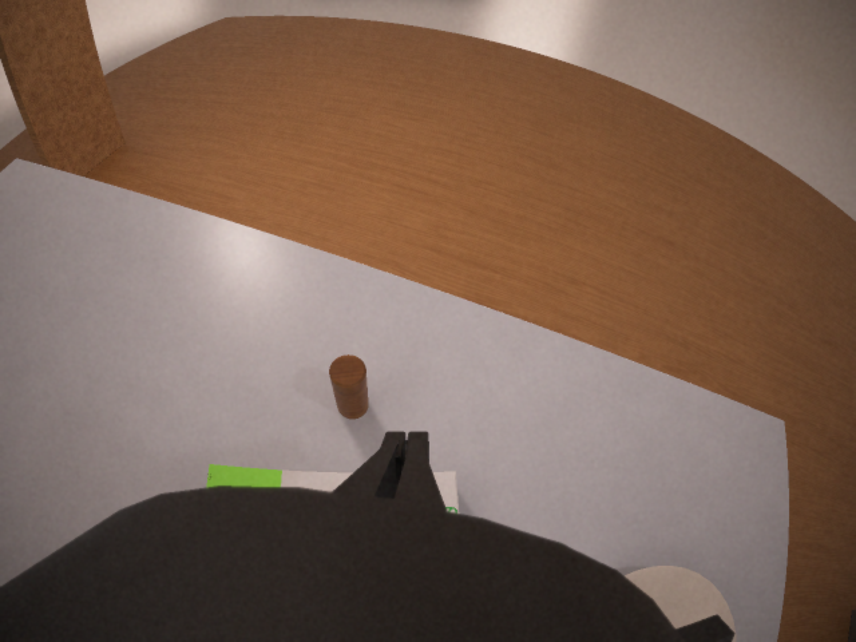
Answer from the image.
> From what the wrist cam shows, up or down to be dead-on the cylinder?
(1) up
(2) down
1
> gripper pushed 13cm where it points... still short of the cylinder?
(1) Yes
(2) No
2
> Determine whether point (297,305) or point (55,375) is closer to the gripper's fingertip.
(1) point (55,375)
(2) point (297,305)
2
> What is the remaining forward travel for the fingers to reach point (709,484)?
(1) 5.7cm
(2) 10.3cm
2
